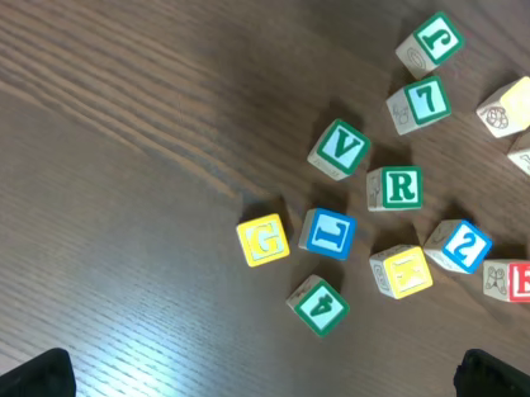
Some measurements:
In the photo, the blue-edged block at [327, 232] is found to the right of the gripper.
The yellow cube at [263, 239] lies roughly 18.8 centimeters from the fingertips.
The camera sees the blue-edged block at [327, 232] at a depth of 28.6 centimeters.
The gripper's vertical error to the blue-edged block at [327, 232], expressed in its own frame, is 5.6 centimeters down.
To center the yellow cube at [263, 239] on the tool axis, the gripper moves 0.1 centimeters right and 5.8 centimeters down.
